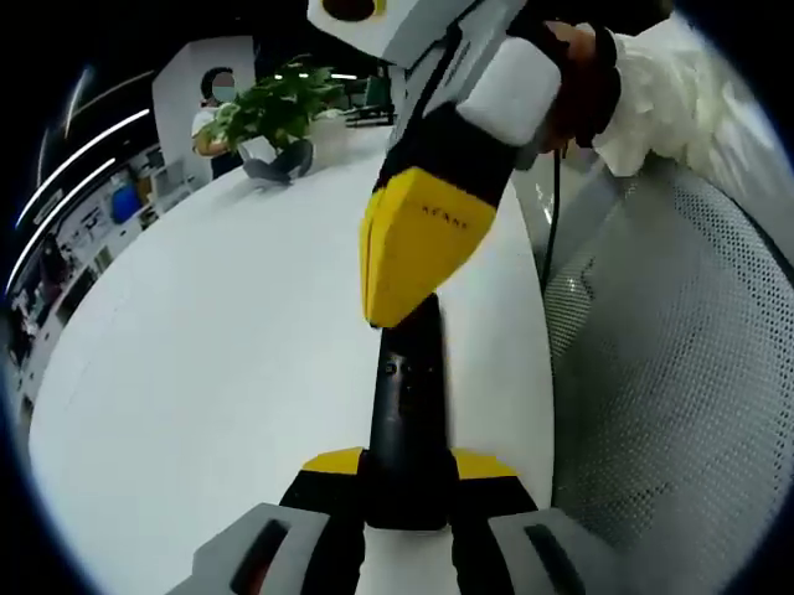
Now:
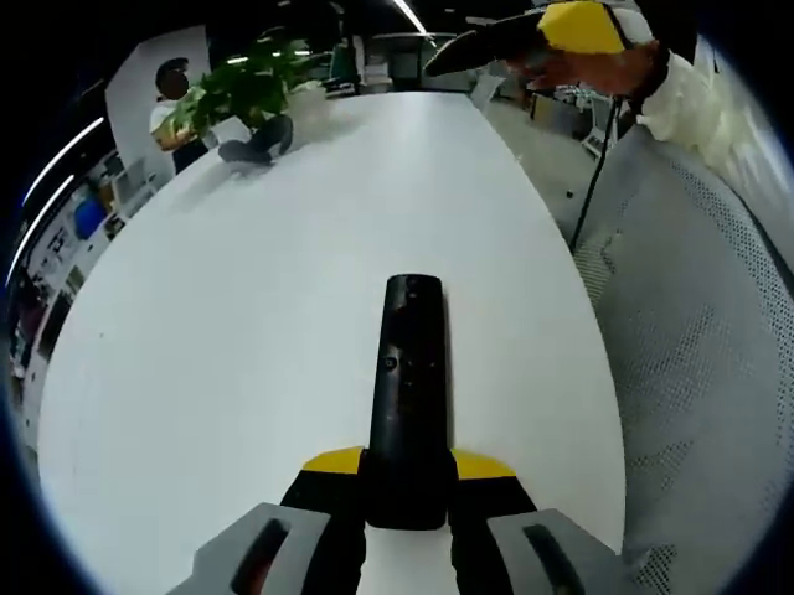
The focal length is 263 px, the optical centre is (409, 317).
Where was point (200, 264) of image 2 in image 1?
[209, 264]
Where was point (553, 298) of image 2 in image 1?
[504, 321]
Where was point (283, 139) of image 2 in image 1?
[303, 162]
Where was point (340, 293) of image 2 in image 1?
[304, 299]
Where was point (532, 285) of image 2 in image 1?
[483, 307]
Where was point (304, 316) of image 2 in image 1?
[272, 315]
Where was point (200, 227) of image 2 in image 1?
[217, 233]
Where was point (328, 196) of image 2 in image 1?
[324, 218]
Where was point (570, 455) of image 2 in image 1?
hidden
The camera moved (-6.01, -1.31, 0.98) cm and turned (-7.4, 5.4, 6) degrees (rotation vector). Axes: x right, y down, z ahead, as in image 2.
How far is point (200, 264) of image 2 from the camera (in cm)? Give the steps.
Same point in image 1: (209, 264)
Lens distortion: too large to triangulate
Depth by eye ≈ 22.5 cm
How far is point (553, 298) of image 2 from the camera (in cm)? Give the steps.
Same point in image 1: (504, 321)
Lens distortion: too large to triangulate
Depth by eye ≈ 18.1 cm
